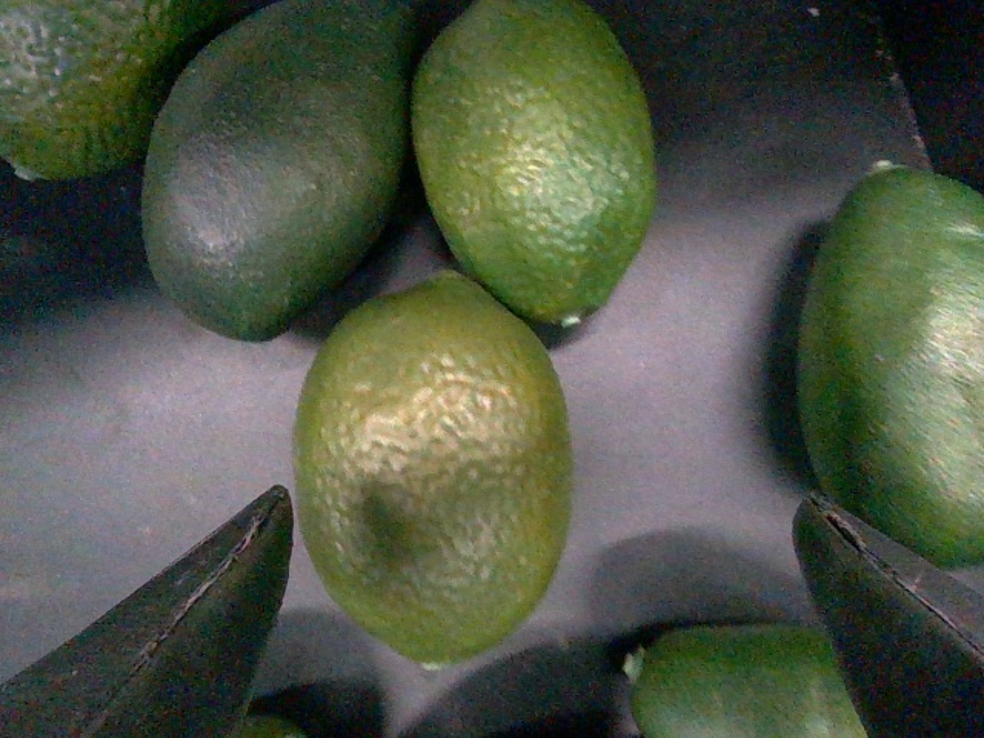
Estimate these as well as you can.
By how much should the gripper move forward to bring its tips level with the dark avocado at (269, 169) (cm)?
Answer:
6.1 cm
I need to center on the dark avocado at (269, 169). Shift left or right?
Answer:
left
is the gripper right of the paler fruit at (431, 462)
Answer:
yes
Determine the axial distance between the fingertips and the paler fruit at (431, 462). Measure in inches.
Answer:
0.9 in
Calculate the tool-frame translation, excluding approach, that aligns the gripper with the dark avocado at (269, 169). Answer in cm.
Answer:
left 5.6 cm / up 4.2 cm
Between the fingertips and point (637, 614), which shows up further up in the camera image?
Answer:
the fingertips
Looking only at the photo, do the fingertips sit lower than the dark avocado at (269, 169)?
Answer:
yes
